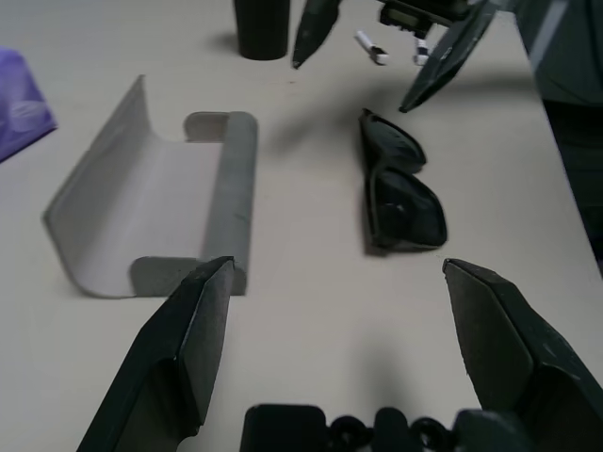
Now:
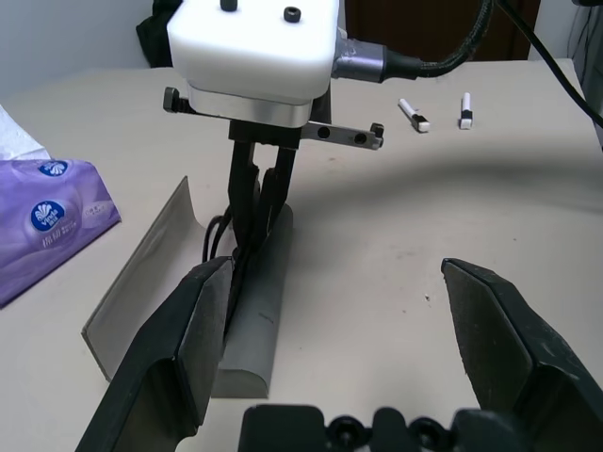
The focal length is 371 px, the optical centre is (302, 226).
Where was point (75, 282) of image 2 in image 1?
[8, 189]
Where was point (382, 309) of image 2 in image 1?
[350, 217]
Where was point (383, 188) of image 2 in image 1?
[345, 112]
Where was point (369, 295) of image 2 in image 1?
[337, 205]
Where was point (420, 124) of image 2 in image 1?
[378, 56]
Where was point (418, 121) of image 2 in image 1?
[377, 53]
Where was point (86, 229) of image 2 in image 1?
[15, 132]
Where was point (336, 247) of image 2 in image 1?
[302, 162]
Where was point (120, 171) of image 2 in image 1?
[47, 78]
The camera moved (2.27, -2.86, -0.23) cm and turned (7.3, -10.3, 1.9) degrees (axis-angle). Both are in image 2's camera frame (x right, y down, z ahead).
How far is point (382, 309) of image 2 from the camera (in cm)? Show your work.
Same point in image 1: (350, 217)
Lens distortion: small
Without the rotation = (350, 217) rotated by (-7.3, 10.3, -1.9) degrees = (421, 262)
Disparity in y = 262 - 309 = -47 px
Pixels from centre = 262 - 226 = 36 px
Depth = (focal length * move down - pixels from centre * move ahead) / disparity = (371 * (-2.86) - 36 * (-0.23)) / (-47) = (-1061.06 - (-8.28)) / (-47) = -1052.78 / (-47) = 22.4 cm
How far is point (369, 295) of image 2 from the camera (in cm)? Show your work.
Same point in image 1: (337, 205)
Lens distortion: small
Without the rotation = (337, 205) rotated by (-7.3, 10.3, -1.9) degrees = (406, 250)
Disparity in y = 250 - 295 = -45 px
Pixels from centre = 250 - 226 = 24 px
Depth = (focal length * move down - pixels from centre * move ahead) / disparity = (371 * (-2.86) - 24 * (-0.23)) / (-45) = (-1061.06 - (-5.52)) / (-45) = -1055.54 / (-45) = 23.5 cm
